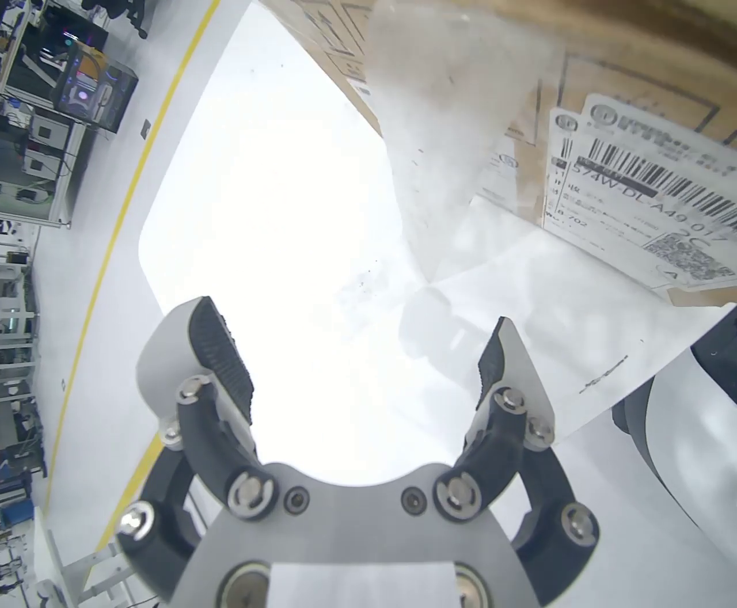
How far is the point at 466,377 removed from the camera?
213 millimetres

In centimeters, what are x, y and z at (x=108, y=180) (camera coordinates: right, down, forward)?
(-201.8, -102.4, 208.3)

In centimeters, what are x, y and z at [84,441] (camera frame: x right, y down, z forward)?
(-249.9, 122.2, 231.0)

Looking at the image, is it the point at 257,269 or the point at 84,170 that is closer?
the point at 257,269

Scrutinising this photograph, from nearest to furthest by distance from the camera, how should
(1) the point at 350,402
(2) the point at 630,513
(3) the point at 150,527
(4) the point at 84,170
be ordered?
(3) the point at 150,527 < (1) the point at 350,402 < (2) the point at 630,513 < (4) the point at 84,170

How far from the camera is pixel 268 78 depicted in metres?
0.32

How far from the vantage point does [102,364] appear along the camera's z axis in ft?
6.84

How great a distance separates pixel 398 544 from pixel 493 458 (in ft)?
0.11

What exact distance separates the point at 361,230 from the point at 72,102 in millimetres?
2966

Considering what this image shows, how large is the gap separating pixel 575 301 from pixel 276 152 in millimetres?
327

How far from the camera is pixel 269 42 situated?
322mm

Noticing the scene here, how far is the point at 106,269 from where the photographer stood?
2.07 meters

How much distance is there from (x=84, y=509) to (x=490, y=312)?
3967 millimetres

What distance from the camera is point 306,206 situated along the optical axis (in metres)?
0.29

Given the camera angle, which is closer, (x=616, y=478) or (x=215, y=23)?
(x=616, y=478)

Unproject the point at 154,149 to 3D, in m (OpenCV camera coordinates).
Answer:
(-1.340, -1.031, 1.714)

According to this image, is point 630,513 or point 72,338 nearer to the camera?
point 630,513

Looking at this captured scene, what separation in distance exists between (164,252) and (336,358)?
0.36m

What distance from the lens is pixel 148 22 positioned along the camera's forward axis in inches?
74.08

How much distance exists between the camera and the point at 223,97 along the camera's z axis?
1.190 feet

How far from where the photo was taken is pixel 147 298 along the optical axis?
1.72m

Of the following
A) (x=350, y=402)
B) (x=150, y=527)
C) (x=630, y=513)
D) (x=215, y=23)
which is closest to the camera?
(x=150, y=527)

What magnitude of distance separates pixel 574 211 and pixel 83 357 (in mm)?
3382
